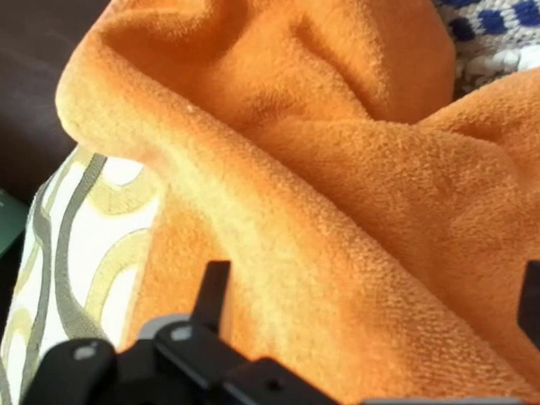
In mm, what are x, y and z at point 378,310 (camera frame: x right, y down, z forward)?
(37, 37, 181)

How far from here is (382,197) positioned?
22.7cm

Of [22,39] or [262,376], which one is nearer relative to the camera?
[262,376]

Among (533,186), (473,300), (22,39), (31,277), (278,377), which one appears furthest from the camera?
(22,39)

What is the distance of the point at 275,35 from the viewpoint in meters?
0.27

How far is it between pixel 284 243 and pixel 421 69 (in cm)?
15.9

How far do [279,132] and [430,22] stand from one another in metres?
0.13

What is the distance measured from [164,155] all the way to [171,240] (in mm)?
52

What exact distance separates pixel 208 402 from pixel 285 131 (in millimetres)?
166

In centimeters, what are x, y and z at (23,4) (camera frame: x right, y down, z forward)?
(-20.8, -16.7, 45.8)

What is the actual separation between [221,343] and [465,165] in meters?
0.18

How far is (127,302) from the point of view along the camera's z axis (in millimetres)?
270

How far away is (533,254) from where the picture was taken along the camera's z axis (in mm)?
256

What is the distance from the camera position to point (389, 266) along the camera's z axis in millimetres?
183

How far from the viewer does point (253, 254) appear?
0.645 feet

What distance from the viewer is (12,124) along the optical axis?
514mm

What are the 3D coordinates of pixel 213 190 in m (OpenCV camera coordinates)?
(-0.022, -0.005, 0.205)

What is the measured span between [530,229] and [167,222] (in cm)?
17.6

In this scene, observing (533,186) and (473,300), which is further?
(533,186)

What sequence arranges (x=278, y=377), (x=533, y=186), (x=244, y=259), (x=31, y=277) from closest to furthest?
(x=278, y=377) → (x=244, y=259) → (x=533, y=186) → (x=31, y=277)

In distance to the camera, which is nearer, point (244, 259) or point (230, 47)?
point (244, 259)

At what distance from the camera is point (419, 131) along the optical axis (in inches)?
9.45

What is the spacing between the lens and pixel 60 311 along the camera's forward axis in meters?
0.31
